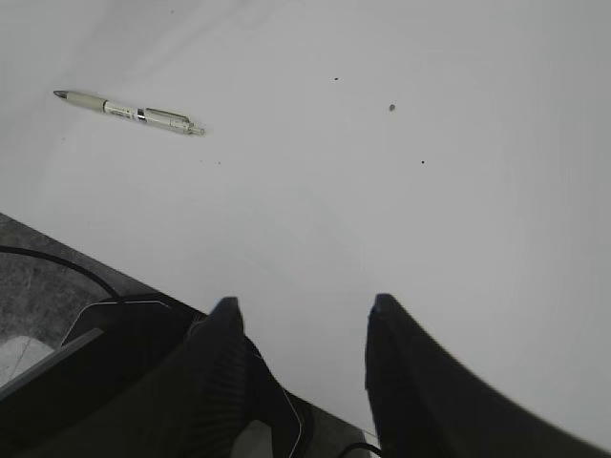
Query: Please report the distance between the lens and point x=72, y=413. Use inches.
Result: Approximately 24.4 inches.
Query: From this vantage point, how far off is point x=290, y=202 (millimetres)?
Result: The depth is 412 millimetres.
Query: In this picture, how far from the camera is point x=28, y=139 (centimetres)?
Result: 44.2 centimetres.
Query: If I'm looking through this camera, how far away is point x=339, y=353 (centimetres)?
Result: The camera is 37.8 centimetres from point x=339, y=353.
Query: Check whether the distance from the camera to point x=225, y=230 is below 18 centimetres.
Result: No.
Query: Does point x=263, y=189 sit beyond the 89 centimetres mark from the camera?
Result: No.
